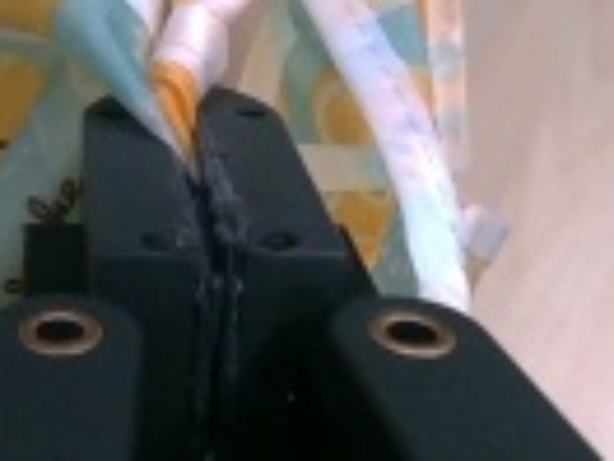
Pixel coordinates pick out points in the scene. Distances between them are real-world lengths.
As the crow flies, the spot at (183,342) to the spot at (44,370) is 2 cm.
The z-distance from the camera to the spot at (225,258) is 9 cm.
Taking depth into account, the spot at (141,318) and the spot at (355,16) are 6 cm apart.
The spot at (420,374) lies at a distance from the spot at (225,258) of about 2 cm.
